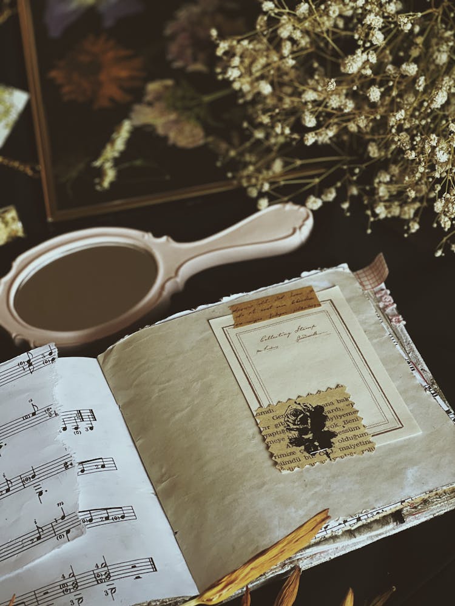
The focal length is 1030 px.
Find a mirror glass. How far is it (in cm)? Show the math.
Position in the image: (85, 288)
Edges: (16, 309), (156, 265)
Apparent span = √((156 - 16)² + (309 - 265)²) = 147 px
True span ≈ 8.7 cm
Distance = focal length · true span / apparent span = 1030 · 8.7 / 147 = 61.0 cm
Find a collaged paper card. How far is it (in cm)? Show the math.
Position in the image: (315, 363)
Edges: (210, 321), (419, 430)
Apparent span = √((419 - 210)² + (430 - 321)²) = 236 px
True span ≈ 12.7 cm
Distance = focal length · true span / apparent span = 1030 · 12.7 / 236 = 55.4 cm
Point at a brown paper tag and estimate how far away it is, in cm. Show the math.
Position in the image: (313, 429)
Edges: (262, 432), (364, 426)
Apparent span = √((364 - 262)² + (432 - 426)²) = 102 px
True span ≈ 5.2 cm
Distance = focal length · true span / apparent span = 1030 · 5.2 / 102 = 52.5 cm
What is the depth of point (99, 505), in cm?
50.4
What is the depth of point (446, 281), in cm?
62.8
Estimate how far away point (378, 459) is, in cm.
51.6
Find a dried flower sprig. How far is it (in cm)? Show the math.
Position in the image: (111, 155)
Edges: (97, 189), (127, 118)
Apparent span = √((127 - 97)² + (189 - 118)²) = 77 px
True span ≈ 5.3 cm
Distance = focal length · true span / apparent span = 1030 · 5.3 / 77 = 70.9 cm
